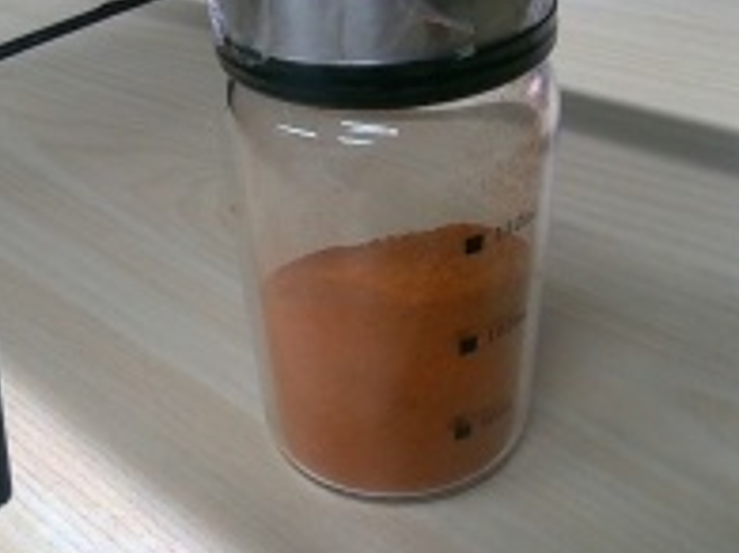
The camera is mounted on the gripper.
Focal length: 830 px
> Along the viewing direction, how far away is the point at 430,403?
18.9 cm
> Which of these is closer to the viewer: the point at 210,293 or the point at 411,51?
the point at 411,51
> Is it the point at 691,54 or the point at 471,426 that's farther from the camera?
the point at 691,54
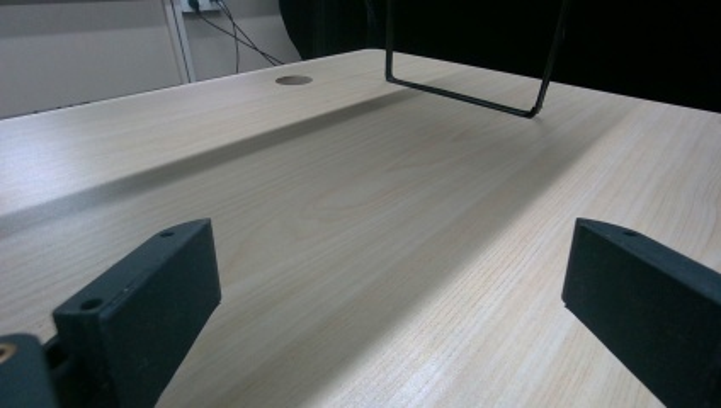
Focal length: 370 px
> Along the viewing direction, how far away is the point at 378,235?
25.7 cm
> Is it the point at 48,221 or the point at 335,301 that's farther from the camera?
the point at 48,221
